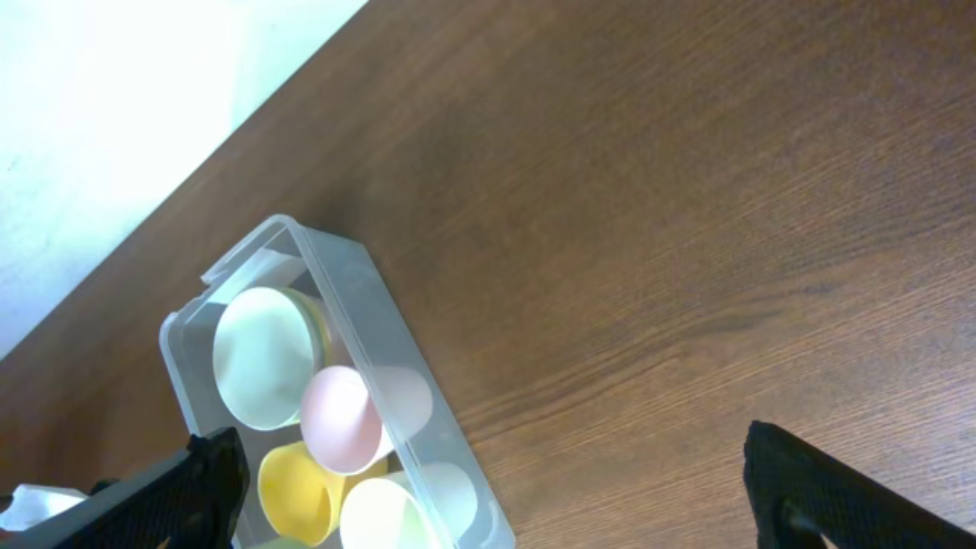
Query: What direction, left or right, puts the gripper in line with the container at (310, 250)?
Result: Left
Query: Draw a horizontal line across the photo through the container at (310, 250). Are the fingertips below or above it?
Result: Below
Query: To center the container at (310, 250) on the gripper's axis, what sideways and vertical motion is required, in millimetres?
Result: 133 millimeters left, 69 millimeters down
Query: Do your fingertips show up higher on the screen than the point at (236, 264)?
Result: No
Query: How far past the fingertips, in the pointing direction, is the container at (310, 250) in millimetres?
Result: 274 millimeters
